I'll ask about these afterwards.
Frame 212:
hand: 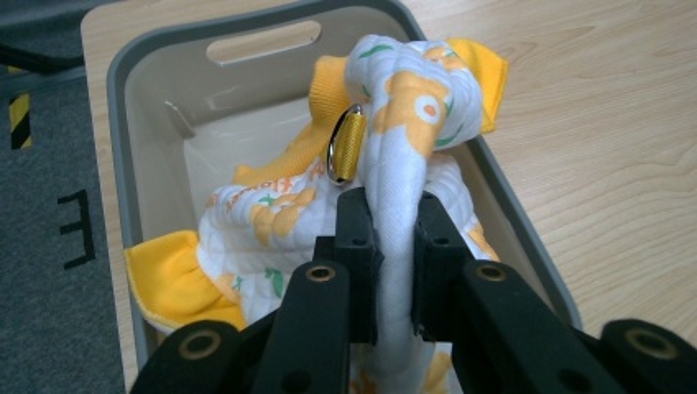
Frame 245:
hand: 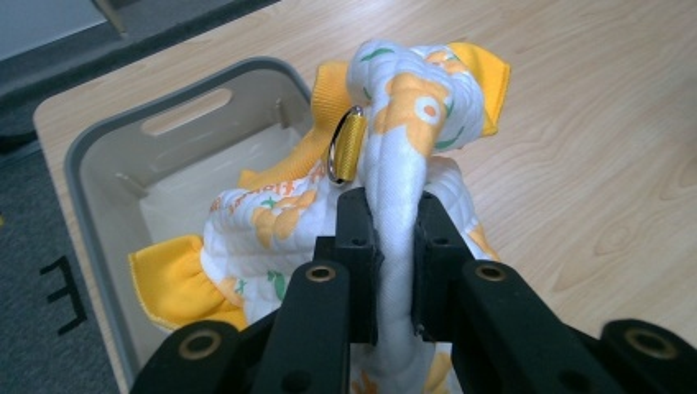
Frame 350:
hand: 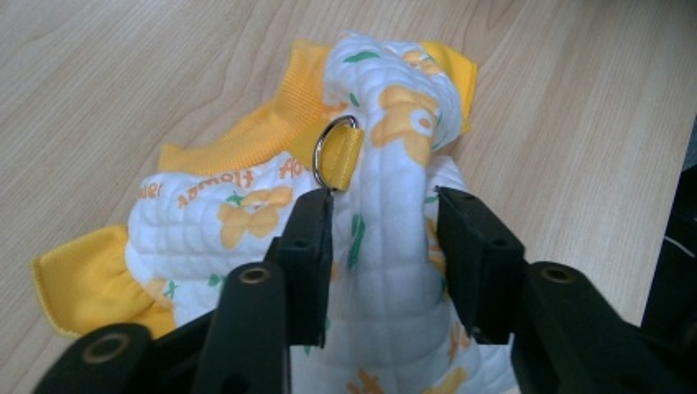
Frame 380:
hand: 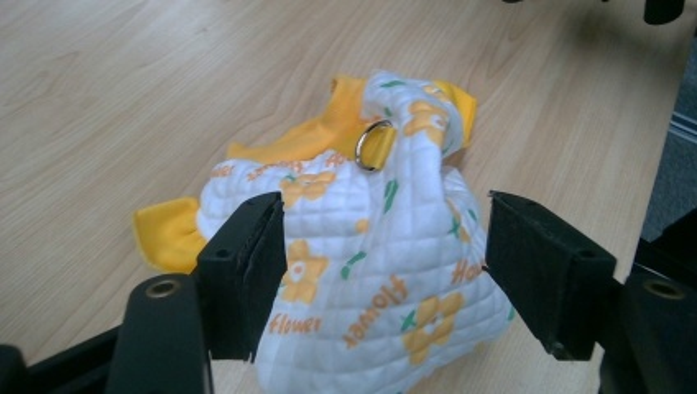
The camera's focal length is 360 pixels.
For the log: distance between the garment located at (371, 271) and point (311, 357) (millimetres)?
48
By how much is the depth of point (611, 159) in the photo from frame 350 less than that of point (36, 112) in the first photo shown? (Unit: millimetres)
795
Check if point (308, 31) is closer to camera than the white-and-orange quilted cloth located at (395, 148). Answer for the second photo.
No.
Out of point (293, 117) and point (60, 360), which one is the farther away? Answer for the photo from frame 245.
point (60, 360)
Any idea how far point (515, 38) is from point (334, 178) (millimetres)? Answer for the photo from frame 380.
219
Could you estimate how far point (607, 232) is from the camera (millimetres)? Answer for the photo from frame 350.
189
